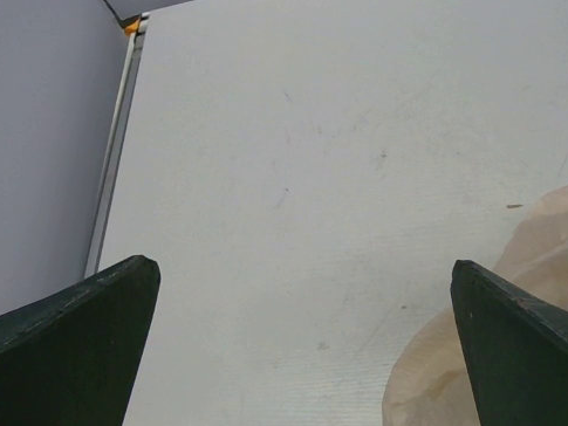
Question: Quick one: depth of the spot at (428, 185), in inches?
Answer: Depth: 17 inches.

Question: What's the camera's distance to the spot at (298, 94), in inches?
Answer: It's roughly 21 inches from the lens.

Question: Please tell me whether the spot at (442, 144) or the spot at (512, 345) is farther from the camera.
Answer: The spot at (442, 144) is further.

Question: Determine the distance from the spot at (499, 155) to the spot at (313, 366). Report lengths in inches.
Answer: About 9 inches.

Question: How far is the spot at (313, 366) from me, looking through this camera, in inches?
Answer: Roughly 16 inches from the viewpoint.

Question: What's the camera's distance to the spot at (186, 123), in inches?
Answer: Maybe 22 inches.

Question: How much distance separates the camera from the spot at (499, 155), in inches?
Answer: 17 inches, roughly.

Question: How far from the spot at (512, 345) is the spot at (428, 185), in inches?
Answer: approx 14 inches

